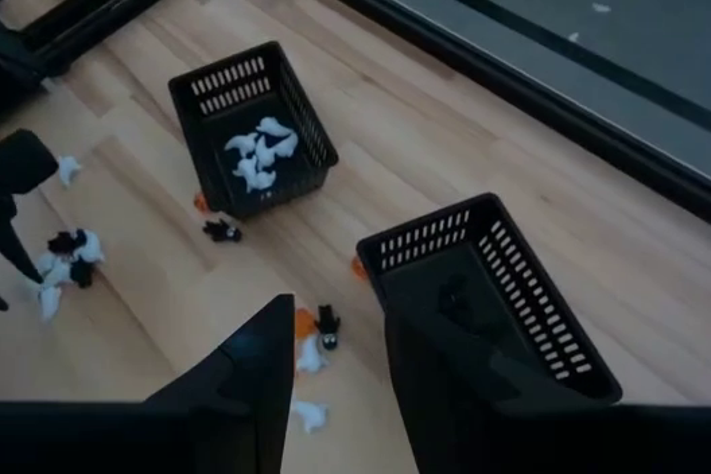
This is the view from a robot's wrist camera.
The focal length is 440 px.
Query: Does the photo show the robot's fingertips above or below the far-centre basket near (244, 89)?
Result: below
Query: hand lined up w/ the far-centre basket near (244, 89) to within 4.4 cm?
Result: no
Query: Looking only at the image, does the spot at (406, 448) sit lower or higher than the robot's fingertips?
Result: lower
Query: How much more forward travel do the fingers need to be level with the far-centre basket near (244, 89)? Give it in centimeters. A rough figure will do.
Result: 37 cm
